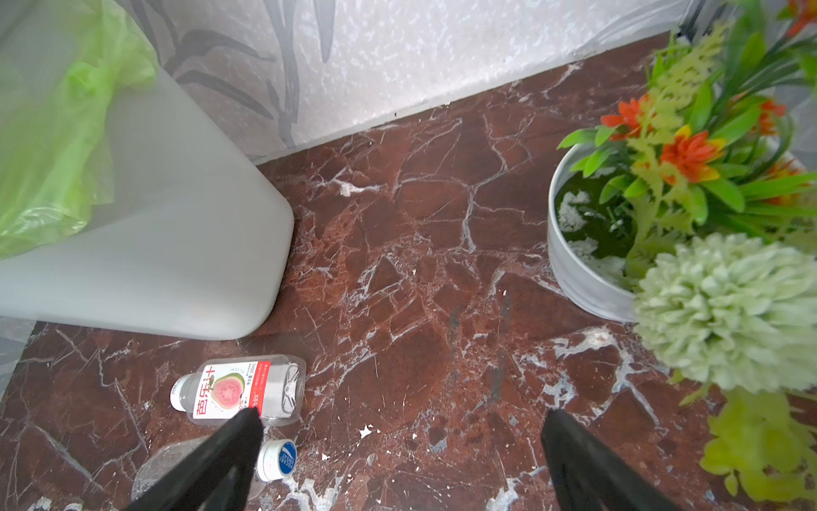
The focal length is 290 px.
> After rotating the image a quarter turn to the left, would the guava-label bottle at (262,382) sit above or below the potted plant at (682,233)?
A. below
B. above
A
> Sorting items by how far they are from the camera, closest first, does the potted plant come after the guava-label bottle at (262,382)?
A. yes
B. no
B
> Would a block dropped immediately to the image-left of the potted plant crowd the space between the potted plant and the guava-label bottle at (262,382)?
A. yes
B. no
A
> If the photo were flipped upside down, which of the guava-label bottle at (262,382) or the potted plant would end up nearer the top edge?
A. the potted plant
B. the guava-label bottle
B
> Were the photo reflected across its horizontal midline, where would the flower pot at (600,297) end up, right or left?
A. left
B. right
B
